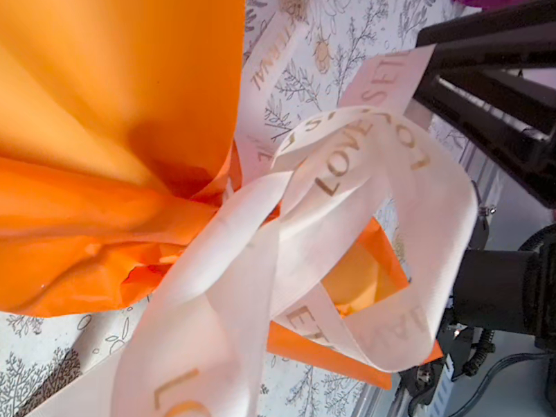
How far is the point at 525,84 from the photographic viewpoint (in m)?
0.237

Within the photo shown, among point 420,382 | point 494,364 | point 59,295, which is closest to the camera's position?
point 59,295

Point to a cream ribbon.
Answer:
[327,231]

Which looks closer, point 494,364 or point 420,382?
point 420,382

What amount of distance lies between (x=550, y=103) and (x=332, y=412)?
0.702ft

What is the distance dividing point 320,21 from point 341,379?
22.9cm

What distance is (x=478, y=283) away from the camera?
0.441m

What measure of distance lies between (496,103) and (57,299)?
0.665ft

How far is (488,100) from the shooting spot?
9.42 inches

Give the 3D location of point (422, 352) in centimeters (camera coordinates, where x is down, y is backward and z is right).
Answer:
(4.3, -16.5, 4.3)

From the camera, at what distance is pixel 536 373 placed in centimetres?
72.8

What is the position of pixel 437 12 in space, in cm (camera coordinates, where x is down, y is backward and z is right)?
(-15.9, -47.5, 12.9)

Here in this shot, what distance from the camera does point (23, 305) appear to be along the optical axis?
0.152 metres

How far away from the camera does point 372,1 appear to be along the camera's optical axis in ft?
1.257

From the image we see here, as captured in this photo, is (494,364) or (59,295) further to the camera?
(494,364)

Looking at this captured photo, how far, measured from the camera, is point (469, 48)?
0.684ft

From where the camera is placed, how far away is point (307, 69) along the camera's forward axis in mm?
315

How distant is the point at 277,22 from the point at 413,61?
0.337 ft
